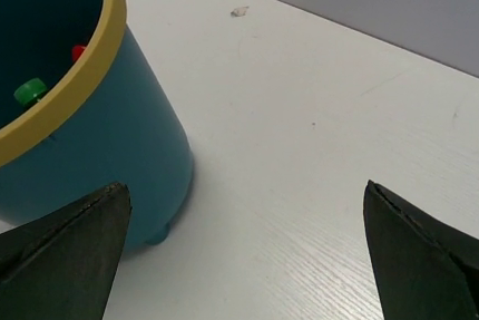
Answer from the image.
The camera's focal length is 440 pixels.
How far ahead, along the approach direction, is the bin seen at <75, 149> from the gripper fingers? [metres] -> That'd be 0.132 metres.
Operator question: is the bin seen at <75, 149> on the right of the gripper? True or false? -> False.
